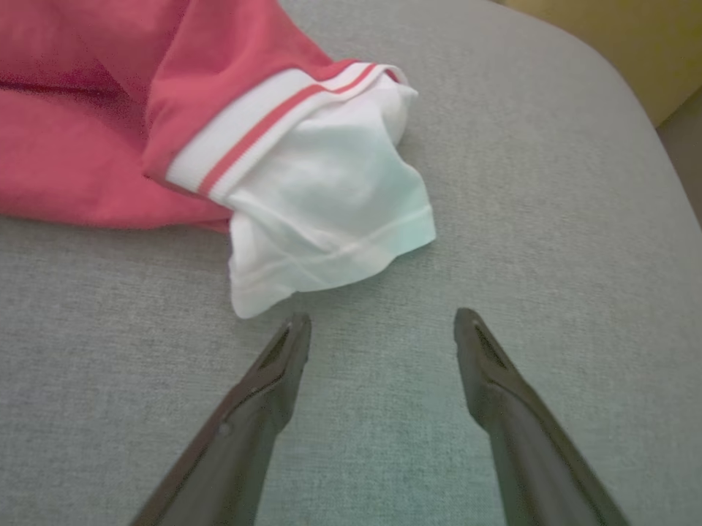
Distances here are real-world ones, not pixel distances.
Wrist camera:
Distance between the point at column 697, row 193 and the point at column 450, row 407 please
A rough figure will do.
About 61 centimetres.
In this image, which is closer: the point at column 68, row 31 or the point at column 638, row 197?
The point at column 68, row 31.
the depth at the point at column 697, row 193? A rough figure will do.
About 50 centimetres.
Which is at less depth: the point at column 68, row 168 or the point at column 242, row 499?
The point at column 242, row 499.
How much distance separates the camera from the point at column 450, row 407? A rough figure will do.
About 15 centimetres.
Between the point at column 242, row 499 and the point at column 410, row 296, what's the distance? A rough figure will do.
About 12 centimetres.
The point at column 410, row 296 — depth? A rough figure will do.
About 17 centimetres.
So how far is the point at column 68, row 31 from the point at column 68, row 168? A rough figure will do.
About 5 centimetres.
